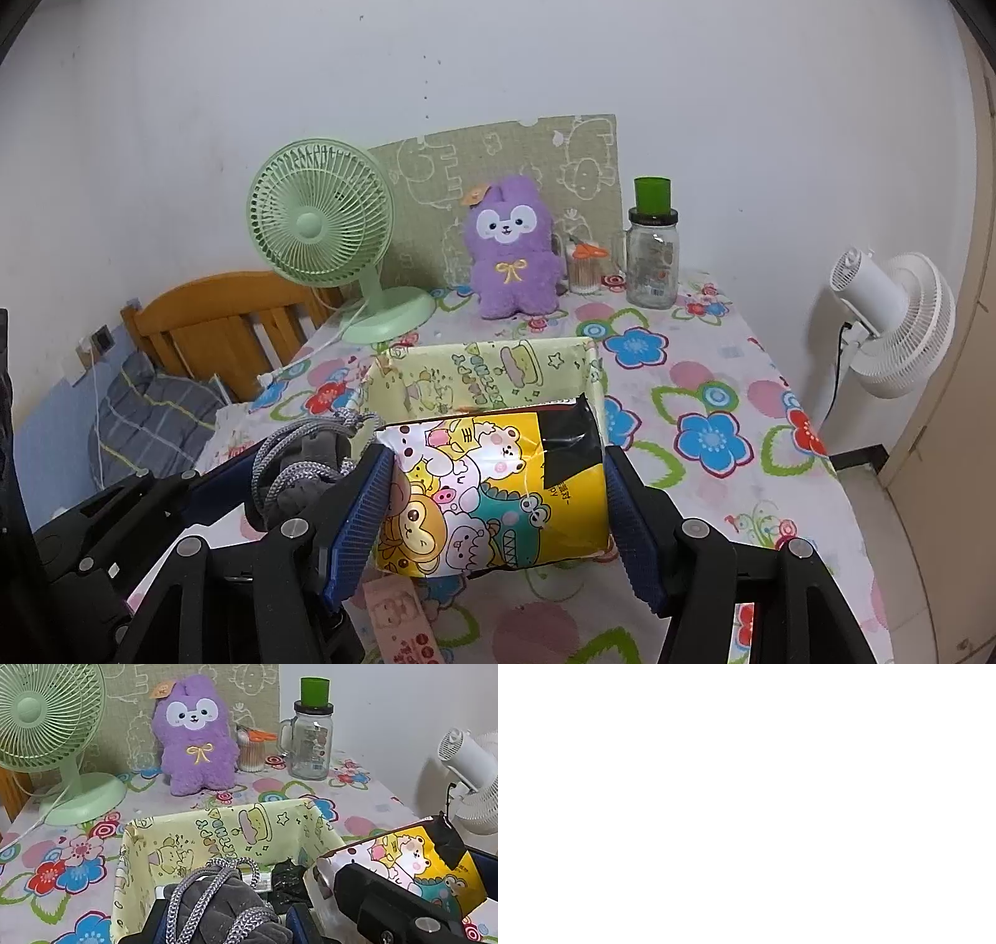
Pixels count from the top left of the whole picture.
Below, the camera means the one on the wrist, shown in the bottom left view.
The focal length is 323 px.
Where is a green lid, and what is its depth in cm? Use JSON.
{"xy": [315, 692], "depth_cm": 50.6}
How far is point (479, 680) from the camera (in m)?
0.655
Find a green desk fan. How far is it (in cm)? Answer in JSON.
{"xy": [35, 720], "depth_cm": 35.6}
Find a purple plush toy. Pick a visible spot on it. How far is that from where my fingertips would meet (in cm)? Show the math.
Where the fingertips would meet: at (227, 909), depth ≈ 13.1 cm
Purple plush toy: at (195, 742), depth ≈ 52.7 cm
Ahead = object depth - fingertip depth = 52.7 - 13.1 = 39.6 cm
Right of the fingertips ≈ -5.4 cm
Down from the fingertips ≈ -17.4 cm
Total distance = √(ahead² + right² + down²) = √(39.6² + (-5.4)² + (-17.4)²) = 43.6 cm
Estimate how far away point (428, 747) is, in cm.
75.2
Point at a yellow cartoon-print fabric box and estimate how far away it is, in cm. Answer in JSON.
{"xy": [218, 831], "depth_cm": 33.0}
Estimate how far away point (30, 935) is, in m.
0.303
